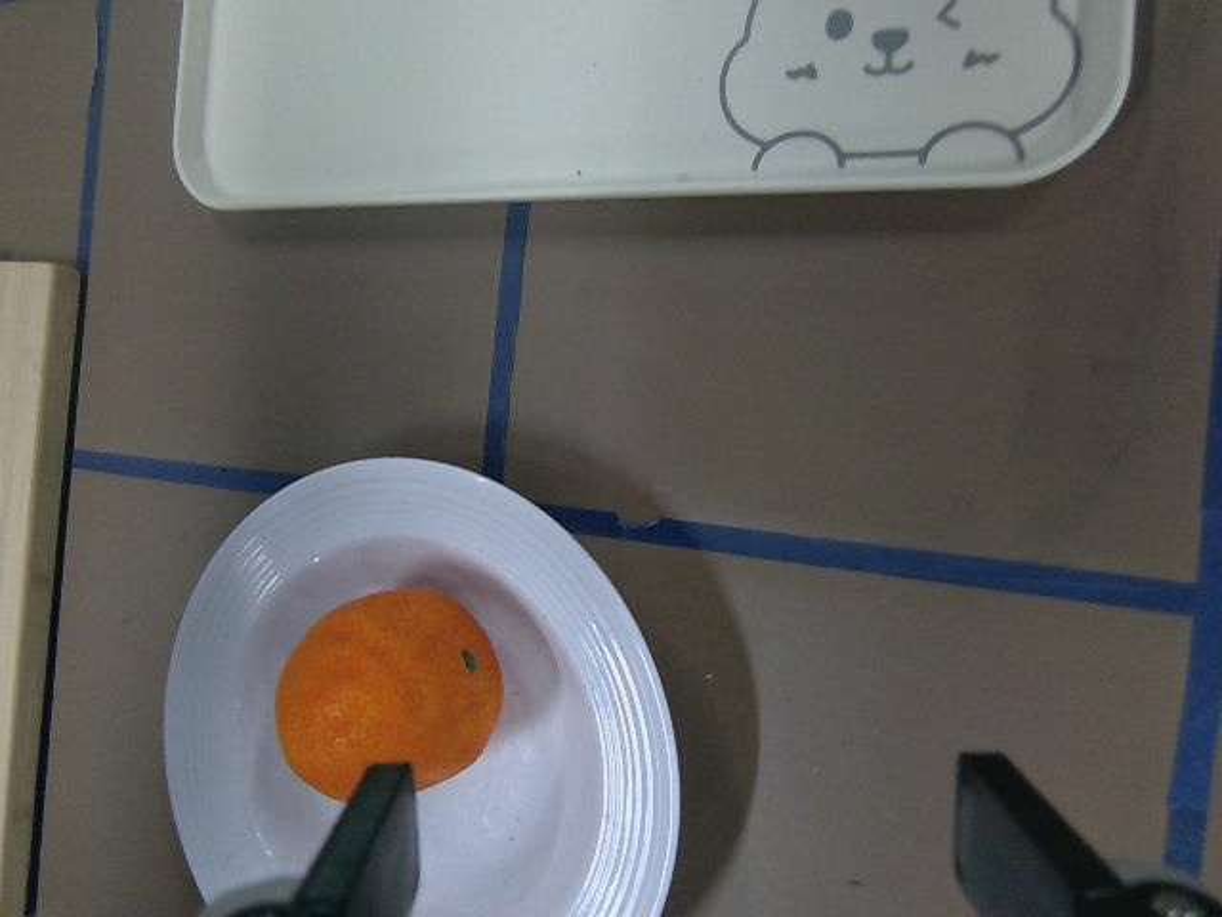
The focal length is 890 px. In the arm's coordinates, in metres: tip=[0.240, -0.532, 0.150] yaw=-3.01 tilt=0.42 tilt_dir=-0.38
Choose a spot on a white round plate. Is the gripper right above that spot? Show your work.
White round plate: at (558, 822)
Where the gripper would land: (816, 663)
Offset right in the picture ≈ -0.095 m
Offset up in the picture ≈ -0.059 m
Picture right, in the arm's axes = (cos(yaw), sin(yaw)) = (cos(-3.01), sin(-3.01)) = (-0.991, -0.131)
Picture up, in the arm's axes = (-sin(yaw), cos(yaw)) = (0.131, -0.991)
Move = offset right × picture right + offset up × picture up = -0.095 × (-0.991, -0.131) + (-0.059) × (0.131, -0.991) = (0.086, 0.071) m
Target = tip + move = (0.240, -0.532) + (0.086, 0.071) = (0.326, -0.461) m
Length of the move = √(0.086² + 0.071²) = 0.112 m
Lined up (within 0.02 m)? 0.112 ≥ 0.02, so no
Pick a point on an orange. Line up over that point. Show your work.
Orange: at (392, 679)
Where the gripper would land: (816, 663)
Offset right in the picture ≈ -0.125 m
Offset up in the picture ≈ -0.001 m
Picture right, in the arm's axes = (cos(yaw), sin(yaw)) = (cos(-3.01), sin(-3.01)) = (-0.991, -0.131)
Picture up, in the arm's axes = (-sin(yaw), cos(yaw)) = (0.131, -0.991)
Move = offset right × picture right + offset up × picture up = -0.125 × (-0.991, -0.131) + (-0.001) × (0.131, -0.991) = (0.124, 0.017) m
Target = tip + move = (0.240, -0.532) + (0.124, 0.017) = (0.364, -0.515) m
Length of the move = √(0.124² + 0.017²) = 0.125 m
Lined up to begin with (within 0.02 m)? 0.125 ≥ 0.02, so no
